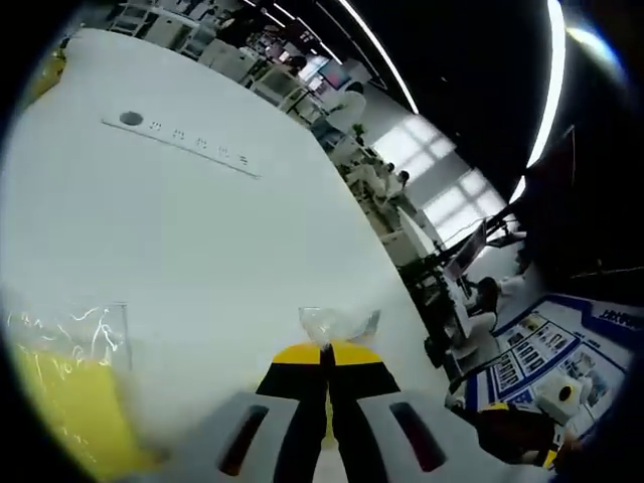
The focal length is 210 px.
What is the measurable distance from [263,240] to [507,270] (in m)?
4.85

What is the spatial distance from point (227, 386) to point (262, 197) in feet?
0.86

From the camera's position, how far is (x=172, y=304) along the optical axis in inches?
5.11

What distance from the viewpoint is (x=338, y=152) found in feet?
12.72

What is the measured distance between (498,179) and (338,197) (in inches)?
196.21

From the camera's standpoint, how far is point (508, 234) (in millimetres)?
1191

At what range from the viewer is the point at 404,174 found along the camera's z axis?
374.9cm

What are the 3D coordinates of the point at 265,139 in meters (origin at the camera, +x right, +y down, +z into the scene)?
(-0.149, -0.252, 0.465)

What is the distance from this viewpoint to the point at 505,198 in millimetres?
3431

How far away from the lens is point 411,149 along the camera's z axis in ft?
15.20

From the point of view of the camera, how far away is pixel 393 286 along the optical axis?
0.53 m

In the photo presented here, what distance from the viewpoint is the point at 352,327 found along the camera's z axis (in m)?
0.29

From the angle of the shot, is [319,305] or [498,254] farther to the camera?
[498,254]

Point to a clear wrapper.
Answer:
[339, 324]

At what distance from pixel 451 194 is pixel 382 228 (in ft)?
6.04

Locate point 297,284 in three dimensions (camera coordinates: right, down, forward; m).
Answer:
(-0.036, 0.052, 0.261)

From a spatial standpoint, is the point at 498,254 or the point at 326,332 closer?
the point at 326,332

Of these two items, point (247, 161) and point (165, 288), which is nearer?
point (165, 288)
